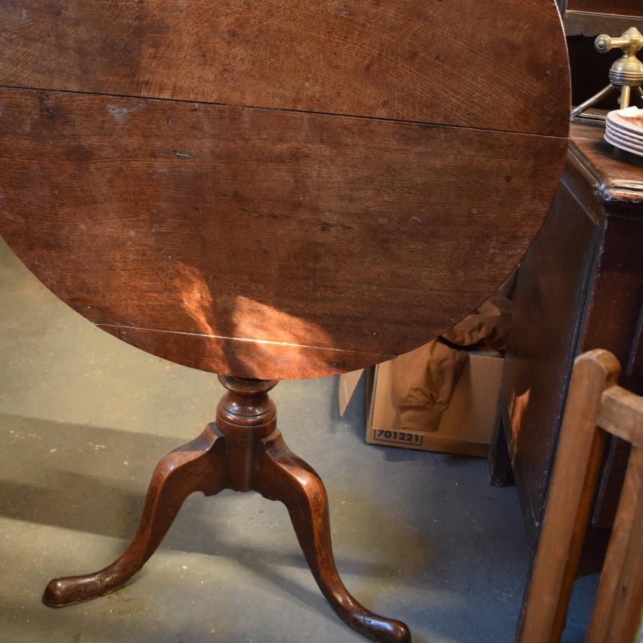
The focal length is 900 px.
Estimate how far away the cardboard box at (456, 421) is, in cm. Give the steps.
Edge pixels: (338, 391), (497, 407)
True span ~ 36.4 cm
Span in pixels = sqrt((497 - 338)**2 + (407 - 391)**2) = 160 px
Depth = focal length * true span / span in pixels = 900 * 36.4 / 160 = 204.8 cm
